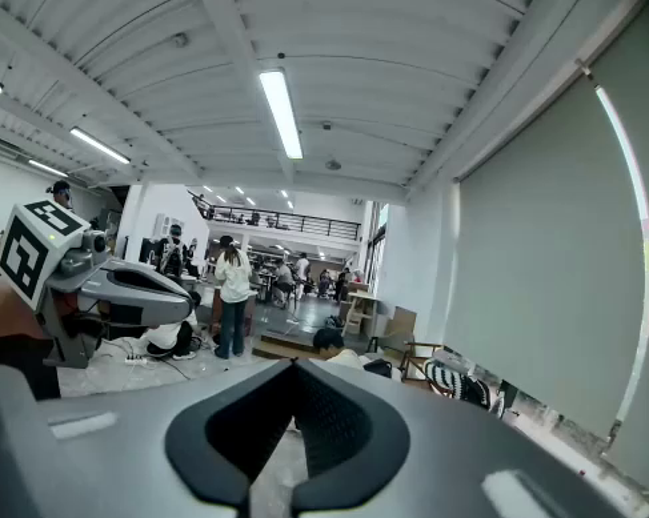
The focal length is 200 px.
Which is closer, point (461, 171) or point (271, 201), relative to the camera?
point (461, 171)

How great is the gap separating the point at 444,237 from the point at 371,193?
1.52m

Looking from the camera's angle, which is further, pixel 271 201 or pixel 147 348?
pixel 271 201

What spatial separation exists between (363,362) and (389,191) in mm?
2610

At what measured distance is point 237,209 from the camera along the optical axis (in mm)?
4429

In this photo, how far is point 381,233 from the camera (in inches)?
177.84

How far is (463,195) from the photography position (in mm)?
1996

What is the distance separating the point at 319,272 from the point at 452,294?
3267 millimetres

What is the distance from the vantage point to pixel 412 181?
9.332ft

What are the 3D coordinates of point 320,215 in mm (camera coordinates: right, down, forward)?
(-87, -1070, 4847)

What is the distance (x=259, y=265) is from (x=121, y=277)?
15.131ft

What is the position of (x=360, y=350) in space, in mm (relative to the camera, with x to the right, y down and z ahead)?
(538, 1315, 2746)

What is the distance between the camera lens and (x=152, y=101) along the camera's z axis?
148.0 cm

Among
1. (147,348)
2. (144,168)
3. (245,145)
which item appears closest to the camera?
(147,348)

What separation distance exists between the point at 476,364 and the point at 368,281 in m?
3.28

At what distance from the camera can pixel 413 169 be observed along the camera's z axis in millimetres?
2658

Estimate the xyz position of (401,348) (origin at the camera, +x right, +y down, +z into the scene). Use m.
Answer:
(0.945, 1.057, 2.254)

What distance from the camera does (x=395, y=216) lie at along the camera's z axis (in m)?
3.85

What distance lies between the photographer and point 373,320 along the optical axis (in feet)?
10.44

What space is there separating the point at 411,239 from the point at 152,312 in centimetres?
311.7

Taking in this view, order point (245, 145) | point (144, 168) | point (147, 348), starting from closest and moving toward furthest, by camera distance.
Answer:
point (147, 348) → point (245, 145) → point (144, 168)

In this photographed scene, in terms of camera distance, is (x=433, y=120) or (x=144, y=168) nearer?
(x=433, y=120)

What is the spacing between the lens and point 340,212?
4.82m
